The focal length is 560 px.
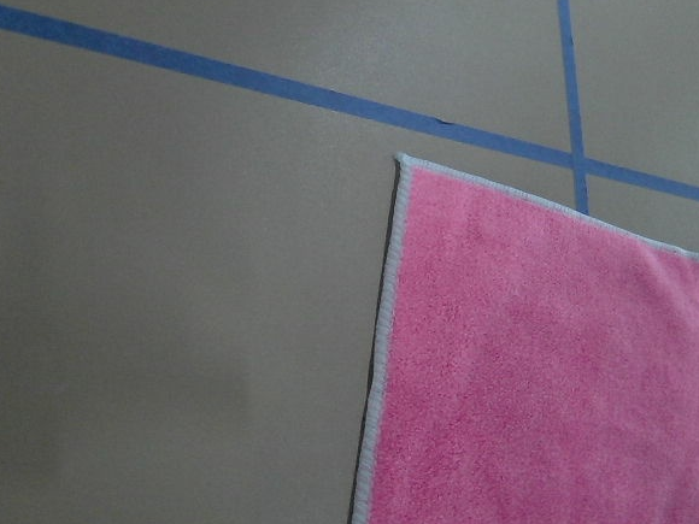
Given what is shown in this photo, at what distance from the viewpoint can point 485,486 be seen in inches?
10.41

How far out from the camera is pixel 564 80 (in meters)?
0.345

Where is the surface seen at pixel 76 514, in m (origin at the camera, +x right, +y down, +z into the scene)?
(-0.096, 0.089, 0.194)

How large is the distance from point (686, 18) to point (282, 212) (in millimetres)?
364

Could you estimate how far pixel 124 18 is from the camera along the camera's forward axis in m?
0.233

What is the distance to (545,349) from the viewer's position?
0.294 meters

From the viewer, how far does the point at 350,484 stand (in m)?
0.240

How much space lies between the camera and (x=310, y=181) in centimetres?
25.7

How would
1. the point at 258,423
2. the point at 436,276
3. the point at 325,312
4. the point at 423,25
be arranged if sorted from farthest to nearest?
the point at 423,25, the point at 436,276, the point at 325,312, the point at 258,423

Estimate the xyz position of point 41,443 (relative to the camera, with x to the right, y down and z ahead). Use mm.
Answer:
(-108, 64, 194)

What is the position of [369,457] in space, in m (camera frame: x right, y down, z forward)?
(0.009, 0.085, 0.244)

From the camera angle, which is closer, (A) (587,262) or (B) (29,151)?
(B) (29,151)

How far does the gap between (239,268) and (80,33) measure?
115 millimetres

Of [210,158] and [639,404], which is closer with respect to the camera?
[210,158]

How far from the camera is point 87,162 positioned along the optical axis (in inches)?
8.51

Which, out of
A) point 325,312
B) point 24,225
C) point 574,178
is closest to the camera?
point 24,225

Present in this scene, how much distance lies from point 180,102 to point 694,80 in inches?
14.54

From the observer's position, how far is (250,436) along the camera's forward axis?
0.739 ft

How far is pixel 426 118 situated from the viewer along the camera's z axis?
0.293 meters

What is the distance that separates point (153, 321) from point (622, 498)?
25.5 centimetres

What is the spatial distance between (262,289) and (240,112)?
0.080m

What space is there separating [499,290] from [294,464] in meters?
0.133

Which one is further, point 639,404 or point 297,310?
point 639,404
